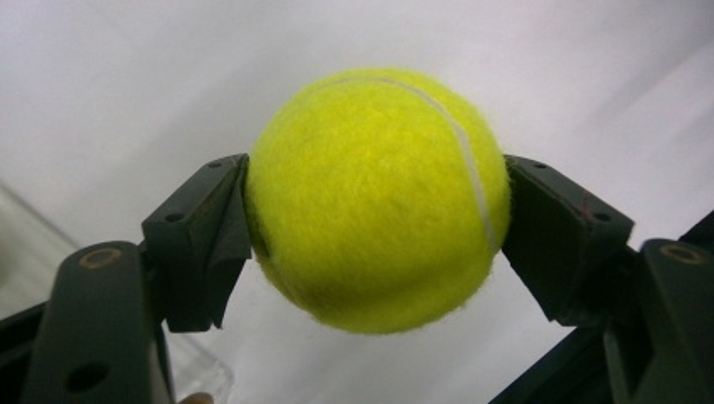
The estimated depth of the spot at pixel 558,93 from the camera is 8 in.
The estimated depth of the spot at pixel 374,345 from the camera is 8 in.
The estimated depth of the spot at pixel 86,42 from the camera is 6 in.
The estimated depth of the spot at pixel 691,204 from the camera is 9 in.
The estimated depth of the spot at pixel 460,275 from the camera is 3 in.
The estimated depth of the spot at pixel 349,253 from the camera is 3 in.
